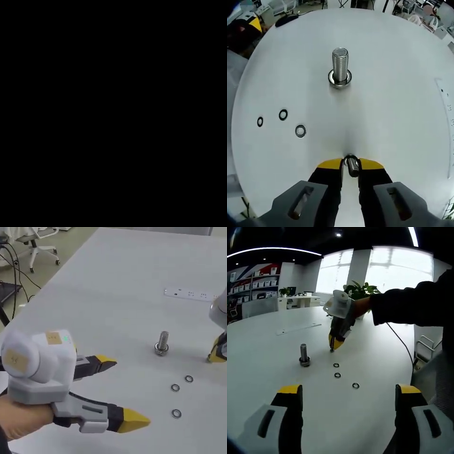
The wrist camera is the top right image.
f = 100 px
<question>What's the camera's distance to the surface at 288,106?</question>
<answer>15.0 cm</answer>
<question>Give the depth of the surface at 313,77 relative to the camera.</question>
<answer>16.3 cm</answer>
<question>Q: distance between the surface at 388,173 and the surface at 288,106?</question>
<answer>19.2 cm</answer>
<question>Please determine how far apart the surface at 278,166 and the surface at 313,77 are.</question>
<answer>16.2 cm</answer>
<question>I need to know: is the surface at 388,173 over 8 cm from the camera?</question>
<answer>Yes</answer>
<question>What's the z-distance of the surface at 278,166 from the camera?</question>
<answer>12.7 cm</answer>
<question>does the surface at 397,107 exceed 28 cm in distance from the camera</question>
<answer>No</answer>
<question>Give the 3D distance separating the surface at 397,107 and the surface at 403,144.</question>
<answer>6.2 cm</answer>
